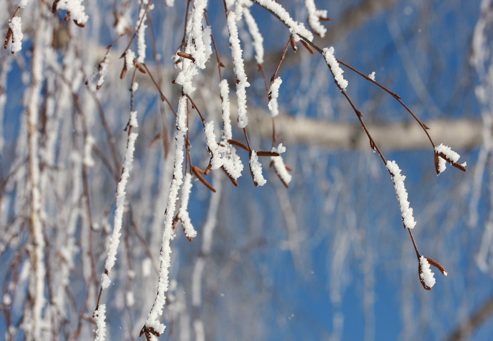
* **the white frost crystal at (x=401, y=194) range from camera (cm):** 65.1
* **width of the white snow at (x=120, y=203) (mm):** 9
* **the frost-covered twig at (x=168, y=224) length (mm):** 240
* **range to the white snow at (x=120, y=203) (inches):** 30.7
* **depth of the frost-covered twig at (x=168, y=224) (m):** 0.648
